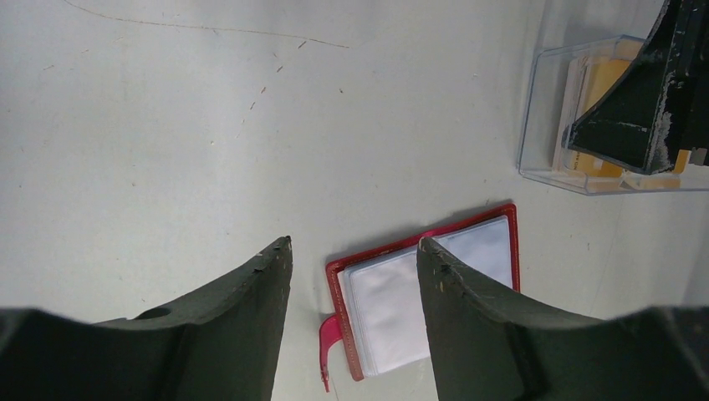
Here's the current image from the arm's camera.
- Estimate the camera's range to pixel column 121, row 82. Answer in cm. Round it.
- 19 cm.
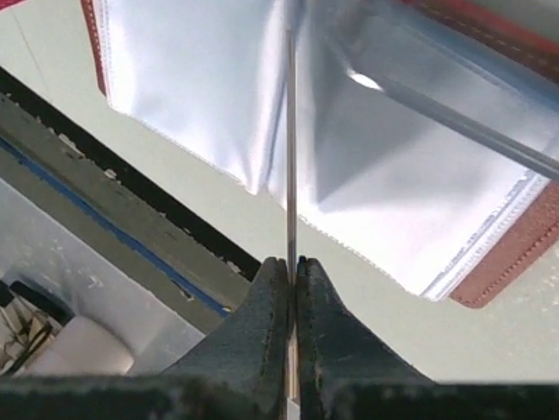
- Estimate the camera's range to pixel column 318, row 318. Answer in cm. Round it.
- 10 cm.
